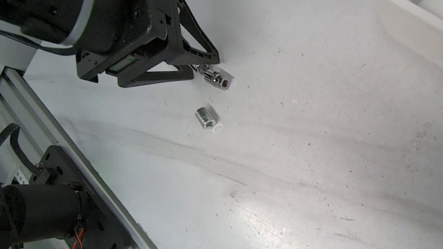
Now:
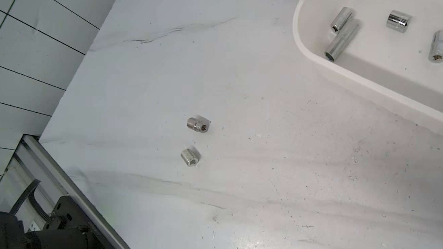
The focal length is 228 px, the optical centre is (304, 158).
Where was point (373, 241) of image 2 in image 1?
[430, 248]
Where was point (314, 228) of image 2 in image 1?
[356, 223]
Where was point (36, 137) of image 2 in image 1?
[20, 71]
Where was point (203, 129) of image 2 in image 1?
[223, 86]
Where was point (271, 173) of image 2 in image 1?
[306, 150]
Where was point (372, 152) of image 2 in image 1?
[442, 140]
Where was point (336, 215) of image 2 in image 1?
[386, 210]
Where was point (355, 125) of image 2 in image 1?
[422, 102]
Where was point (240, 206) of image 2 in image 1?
[265, 184]
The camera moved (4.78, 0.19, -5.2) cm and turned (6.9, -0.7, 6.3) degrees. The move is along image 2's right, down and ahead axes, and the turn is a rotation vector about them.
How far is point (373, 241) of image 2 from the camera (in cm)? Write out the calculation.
Same point in image 1: (430, 248)
Lens distortion: small, but non-square pixels can throw off triangulation
Depth by eye ≈ 23.7 cm
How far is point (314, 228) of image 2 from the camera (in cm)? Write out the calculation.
Same point in image 1: (356, 223)
Lens distortion: small
With the camera's turn undone = (356, 223) rotated by (-6.9, 0.7, -6.3) degrees = (370, 247)
Shift in x = 370 - 314 = 56 px
Pixels from centre = 370 - 304 = 66 px
Depth = (focal length · move right - pixels from centre · move ahead) / shift = (228 · 4.78 - 66 · (-5.2)) / 56 = (1089.84 - (-343.2)) / 56 = 1433.04 / 56 = 25.6 cm
